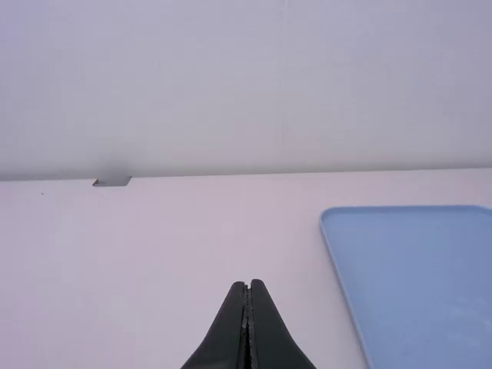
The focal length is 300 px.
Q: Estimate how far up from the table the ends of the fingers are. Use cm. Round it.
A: The tips are 20 centimetres up.
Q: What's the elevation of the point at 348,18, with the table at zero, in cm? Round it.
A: Its height is 26 centimetres.
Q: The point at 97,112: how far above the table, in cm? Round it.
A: Its height is 12 centimetres.
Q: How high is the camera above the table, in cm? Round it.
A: It's 27 centimetres up.
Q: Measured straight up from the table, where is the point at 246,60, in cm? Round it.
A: It's 20 centimetres up.
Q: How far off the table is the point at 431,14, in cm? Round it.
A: It's 26 centimetres up.
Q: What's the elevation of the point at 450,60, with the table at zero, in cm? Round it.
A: Its height is 20 centimetres.
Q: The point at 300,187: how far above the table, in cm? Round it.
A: It's 0 centimetres up.
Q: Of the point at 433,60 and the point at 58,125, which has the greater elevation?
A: It's the point at 433,60.
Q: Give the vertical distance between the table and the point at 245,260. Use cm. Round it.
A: It's 0 centimetres up.
